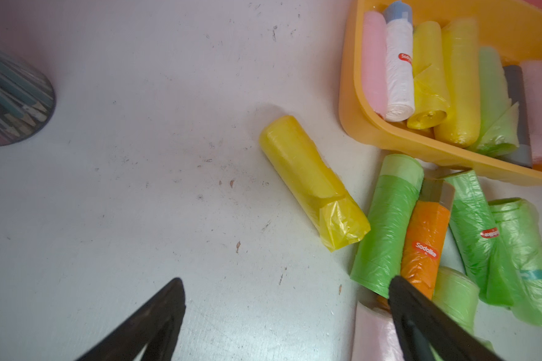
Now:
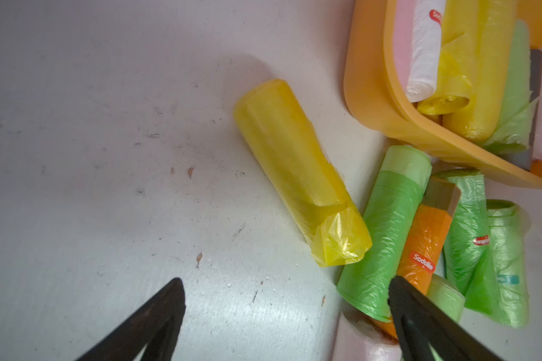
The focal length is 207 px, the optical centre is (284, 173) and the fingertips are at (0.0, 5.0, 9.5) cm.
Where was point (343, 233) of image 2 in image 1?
[343, 218]
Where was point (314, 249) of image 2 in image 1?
[322, 233]
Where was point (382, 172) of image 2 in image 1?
[380, 177]
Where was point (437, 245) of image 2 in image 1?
[437, 234]
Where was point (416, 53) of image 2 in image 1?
[392, 85]
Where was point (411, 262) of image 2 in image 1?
[414, 250]
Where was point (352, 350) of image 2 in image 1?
[372, 334]
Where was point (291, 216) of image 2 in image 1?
[306, 213]
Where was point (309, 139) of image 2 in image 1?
[311, 151]
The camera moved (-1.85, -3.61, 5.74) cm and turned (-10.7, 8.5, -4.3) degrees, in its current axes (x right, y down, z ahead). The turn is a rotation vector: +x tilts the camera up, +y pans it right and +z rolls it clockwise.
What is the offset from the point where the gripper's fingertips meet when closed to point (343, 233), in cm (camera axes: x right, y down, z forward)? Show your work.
Same point in image 1: (343, 218)
Lens distortion: small
Corrected for the turn = (343, 218) rotated by (10.7, -8.5, 4.3) degrees = (308, 181)
Parallax in y = 181 − 233 = -52 px
Pixels from centre = 181 − 173 = 8 px
Depth = (focal length × move down − pixels from centre × move ahead) ÷ parallax = (207 × (-3.61) − 8 × 5.74) ÷ (-52) = (-747.27 − 45.92) ÷ (-52) = -793.19 ÷ (-52) = 15.3 cm
Right of the camera ≈ 4.3 cm
Down from the camera ≈ 4.1 cm
From the fingertips = (right, down, depth) − fingertips = (4.3, 4.1, 15.3) − (0.0, 5.0, 9.5) = (4.3, -0.9, 5.8) cm
Between the fingers? no
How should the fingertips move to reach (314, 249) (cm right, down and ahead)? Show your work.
Same point in image 1: (322, 233)
Lens distortion: small
Corrected for the turn = (322, 233) rotated by (10.7, -8.5, 4.3) degrees = (287, 194)
Parallax in y = 194 − 249 = -55 px
Pixels from centre = 194 − 173 = 21 px
Depth = (focal length × move down − pixels from centre × move ahead) ÷ parallax = (207 × (-3.61) − 21 × 5.74) ÷ (-55) = (-747.27 − 120.54) ÷ (-55) = -867.81 ÷ (-55) = 15.8 cm
Right of the camera ≈ 2.3 cm
Down from the camera ≈ 5.5 cm
From the fingertips = (right, down, depth) − fingertips = (2.3, 5.5, 15.8) − (0.0, 5.0, 9.5) = (2.3, 0.5, 6.3) cm
Between the fingers? no
